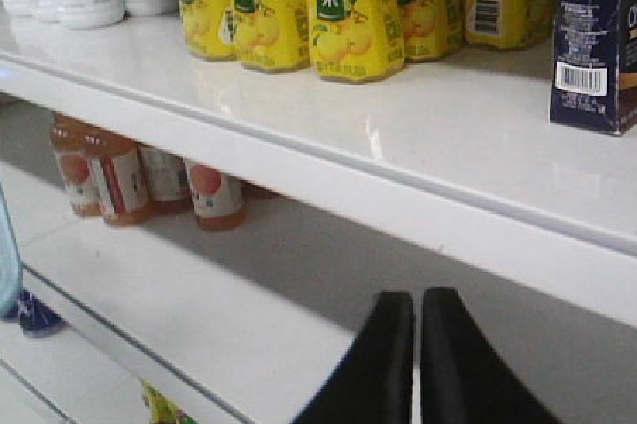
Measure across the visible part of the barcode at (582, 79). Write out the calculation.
True size ~ 2.9 cm
Opposite edges: (556, 75), (606, 83)
Size in the image = sqrt((606 - 556)**2 + (83 - 75)**2) = 51 px
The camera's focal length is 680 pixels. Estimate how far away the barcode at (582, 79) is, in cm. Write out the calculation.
Depth = focal length * true size / size in the image = 680 * 2.9 / 51 = 38.7 cm
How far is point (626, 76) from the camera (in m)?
0.369
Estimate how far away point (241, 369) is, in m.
0.670
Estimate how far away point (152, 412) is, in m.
0.959
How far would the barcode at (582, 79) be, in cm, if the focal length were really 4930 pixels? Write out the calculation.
Depth = focal length * true size / size in the image = 4930 * 2.9 / 51 = 280.3 cm
